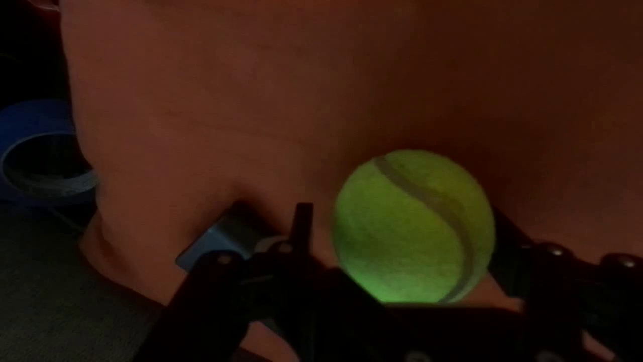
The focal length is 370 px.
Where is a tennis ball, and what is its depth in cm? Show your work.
Location: (414, 233)
Edges: (333, 226), (494, 226)
Apparent size = 494 − 333 = 161 px
Actual size ≈ 5.6 cm
Depth = focal length × actual size ÷ apparent size = 370 × 5.6 ÷ 161 = 12.9 cm
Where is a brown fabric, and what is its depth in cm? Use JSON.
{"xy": [242, 94], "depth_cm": 15.7}
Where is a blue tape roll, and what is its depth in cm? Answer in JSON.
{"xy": [34, 119], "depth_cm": 28.6}
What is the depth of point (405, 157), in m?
0.133
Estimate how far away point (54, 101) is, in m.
0.297
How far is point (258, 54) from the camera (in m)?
0.149
